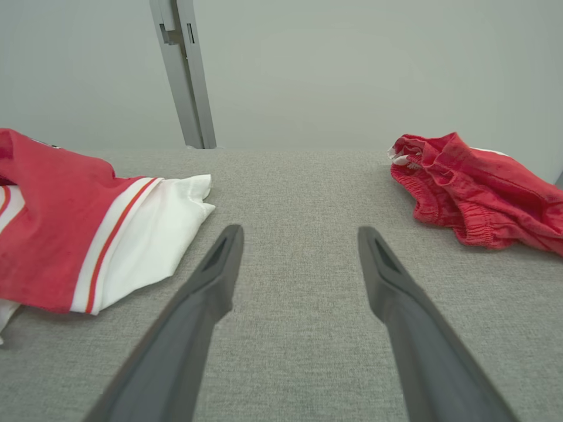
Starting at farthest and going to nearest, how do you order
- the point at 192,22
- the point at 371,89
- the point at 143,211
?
the point at 371,89, the point at 192,22, the point at 143,211

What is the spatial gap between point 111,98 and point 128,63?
94 millimetres

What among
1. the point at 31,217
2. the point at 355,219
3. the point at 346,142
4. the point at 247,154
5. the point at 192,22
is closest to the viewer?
the point at 31,217

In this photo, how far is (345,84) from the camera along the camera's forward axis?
623 mm

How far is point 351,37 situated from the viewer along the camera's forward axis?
569 mm

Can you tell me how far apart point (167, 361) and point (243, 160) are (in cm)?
32.8

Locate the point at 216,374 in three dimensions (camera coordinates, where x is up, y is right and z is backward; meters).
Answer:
(-0.091, -0.036, -0.161)

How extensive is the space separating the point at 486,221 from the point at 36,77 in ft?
2.862

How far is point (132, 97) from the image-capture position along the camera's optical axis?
0.656 metres

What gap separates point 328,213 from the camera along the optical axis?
26.7 centimetres

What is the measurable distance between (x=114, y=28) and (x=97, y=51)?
0.063 metres

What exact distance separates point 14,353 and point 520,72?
883mm

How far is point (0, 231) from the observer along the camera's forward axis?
18.3cm

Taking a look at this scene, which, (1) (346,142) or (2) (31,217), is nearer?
(2) (31,217)

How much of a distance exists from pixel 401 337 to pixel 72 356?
190 mm

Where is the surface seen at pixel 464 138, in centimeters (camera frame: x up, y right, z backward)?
(17.6, 44.7, -68.5)

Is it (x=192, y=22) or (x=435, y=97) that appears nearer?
(x=192, y=22)

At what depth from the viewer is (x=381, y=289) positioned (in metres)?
0.081

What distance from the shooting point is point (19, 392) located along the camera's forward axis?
0.155 meters

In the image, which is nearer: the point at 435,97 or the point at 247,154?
the point at 247,154

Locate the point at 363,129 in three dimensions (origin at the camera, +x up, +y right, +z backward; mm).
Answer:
(193, 198, -684)

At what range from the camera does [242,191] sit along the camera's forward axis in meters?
0.300

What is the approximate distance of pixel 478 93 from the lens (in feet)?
2.037
